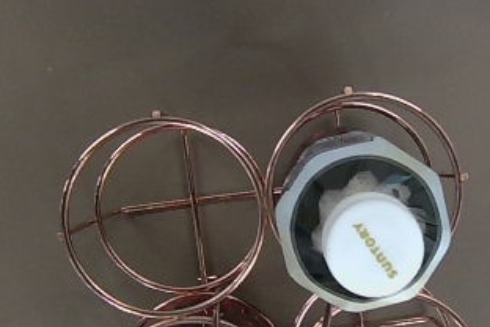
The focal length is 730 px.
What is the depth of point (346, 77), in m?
0.43
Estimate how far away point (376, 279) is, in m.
0.24
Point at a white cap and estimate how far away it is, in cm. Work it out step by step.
Location: (372, 236)
Edge pixels: (372, 192), (372, 297)
Size in pixels = 297 - 192 = 105 px
Physical size ≈ 3.6 cm
Distance = focal length * physical size / size in pixels = 730 * 3.6 / 105 = 25.0 cm
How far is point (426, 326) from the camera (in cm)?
44.2
